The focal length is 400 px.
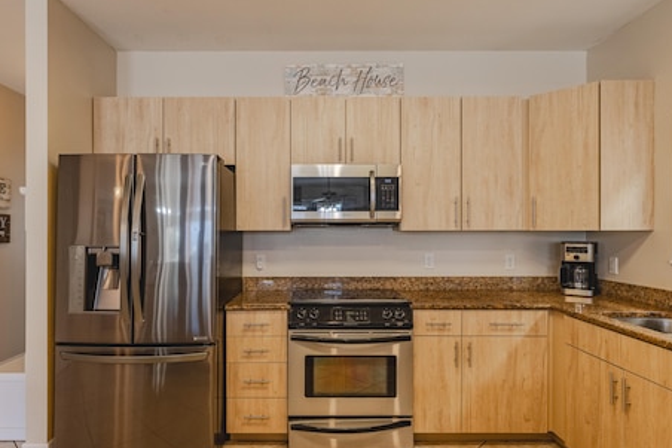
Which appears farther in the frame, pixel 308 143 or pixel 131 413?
pixel 308 143

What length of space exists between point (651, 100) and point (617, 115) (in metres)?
0.23

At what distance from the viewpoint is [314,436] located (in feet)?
7.95

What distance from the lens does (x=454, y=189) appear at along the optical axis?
287 centimetres

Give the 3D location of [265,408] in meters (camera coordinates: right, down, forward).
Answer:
(-0.44, 1.16, 2.48)

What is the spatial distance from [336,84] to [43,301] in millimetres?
2425

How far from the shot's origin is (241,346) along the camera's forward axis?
2.49 meters

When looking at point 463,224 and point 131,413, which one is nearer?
point 131,413

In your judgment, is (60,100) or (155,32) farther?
(155,32)

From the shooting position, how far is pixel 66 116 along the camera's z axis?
96.2 inches

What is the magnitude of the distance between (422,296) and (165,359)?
1.73 m

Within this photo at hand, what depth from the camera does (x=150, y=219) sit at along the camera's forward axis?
2.23m

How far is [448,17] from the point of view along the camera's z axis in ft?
8.83

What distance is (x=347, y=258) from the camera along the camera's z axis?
3.15 meters

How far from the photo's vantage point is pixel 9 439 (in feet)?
8.17

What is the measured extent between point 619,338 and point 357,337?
1.34 metres

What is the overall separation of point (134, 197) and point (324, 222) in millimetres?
1204

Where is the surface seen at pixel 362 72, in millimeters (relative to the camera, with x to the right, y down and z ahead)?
(196, -1166, 3153)

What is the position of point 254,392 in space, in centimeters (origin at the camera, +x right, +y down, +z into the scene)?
(-51, 106, 249)

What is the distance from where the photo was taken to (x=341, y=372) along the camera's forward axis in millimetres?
2480

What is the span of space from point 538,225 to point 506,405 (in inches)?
47.3
